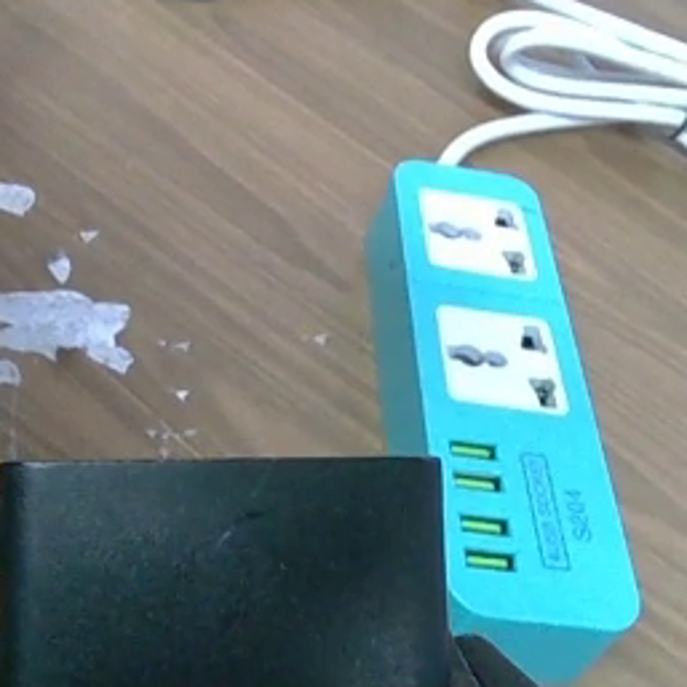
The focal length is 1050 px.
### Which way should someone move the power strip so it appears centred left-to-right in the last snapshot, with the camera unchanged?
Left.

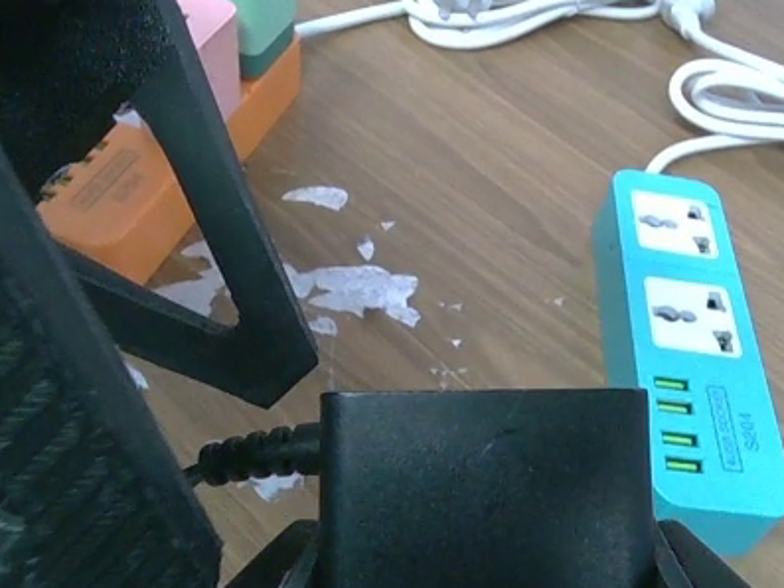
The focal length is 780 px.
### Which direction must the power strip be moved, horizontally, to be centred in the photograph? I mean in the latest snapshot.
Left.

